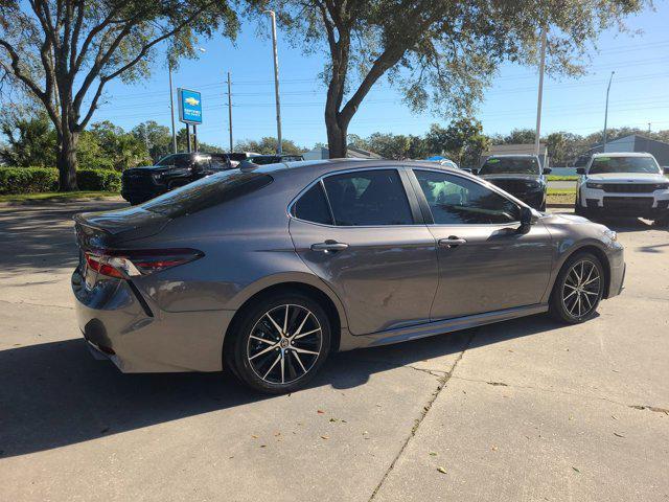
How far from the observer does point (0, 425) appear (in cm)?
306

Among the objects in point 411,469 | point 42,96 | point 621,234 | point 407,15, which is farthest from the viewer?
point 42,96

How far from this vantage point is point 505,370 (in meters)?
3.88

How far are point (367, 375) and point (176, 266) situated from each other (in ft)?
5.34

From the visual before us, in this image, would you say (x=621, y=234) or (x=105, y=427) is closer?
(x=105, y=427)

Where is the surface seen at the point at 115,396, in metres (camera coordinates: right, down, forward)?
(-1.48, 0.98, 3.46)

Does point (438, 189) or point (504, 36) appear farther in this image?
point (504, 36)

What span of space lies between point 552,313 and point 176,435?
358cm

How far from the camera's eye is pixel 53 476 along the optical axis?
8.45 ft

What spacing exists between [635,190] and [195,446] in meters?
11.5

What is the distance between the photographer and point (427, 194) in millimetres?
4098

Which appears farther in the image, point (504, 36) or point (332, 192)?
point (504, 36)

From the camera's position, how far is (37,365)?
13.0ft

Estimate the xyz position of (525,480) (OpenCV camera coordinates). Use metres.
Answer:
(0.96, 1.15, 2.58)

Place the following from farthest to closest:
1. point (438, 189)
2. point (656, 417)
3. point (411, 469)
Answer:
point (438, 189) → point (656, 417) → point (411, 469)

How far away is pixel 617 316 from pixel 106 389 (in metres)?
4.77

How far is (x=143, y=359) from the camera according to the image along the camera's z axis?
10.1ft

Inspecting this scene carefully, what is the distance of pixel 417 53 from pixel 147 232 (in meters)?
15.1

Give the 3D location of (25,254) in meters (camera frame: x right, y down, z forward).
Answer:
(-5.14, 0.06, 8.54)

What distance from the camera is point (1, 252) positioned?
8695 millimetres

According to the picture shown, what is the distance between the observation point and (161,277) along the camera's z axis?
3.02 meters

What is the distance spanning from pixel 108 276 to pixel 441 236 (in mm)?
2378

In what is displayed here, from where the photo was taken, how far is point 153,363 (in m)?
3.12
